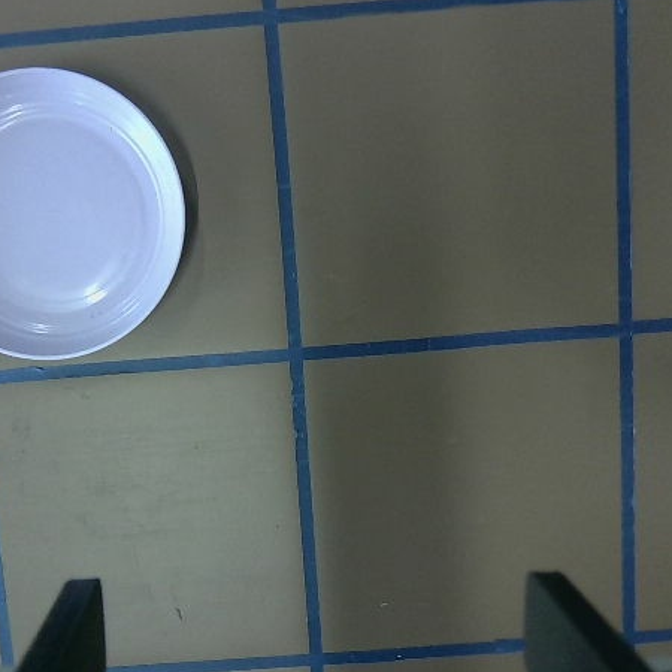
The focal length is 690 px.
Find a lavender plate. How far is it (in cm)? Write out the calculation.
Position in the image: (42, 209)
Opposite edges: (41, 67), (41, 360)
Size in pixels = 360 - 67 = 293 px
Physical size ~ 20.0 cm
Distance from the camera = focal length * physical size / size in pixels = 690 * 20.0 / 293 = 47.1 cm
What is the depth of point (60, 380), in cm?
51.2
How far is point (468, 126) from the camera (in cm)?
48.7
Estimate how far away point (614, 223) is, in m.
0.492
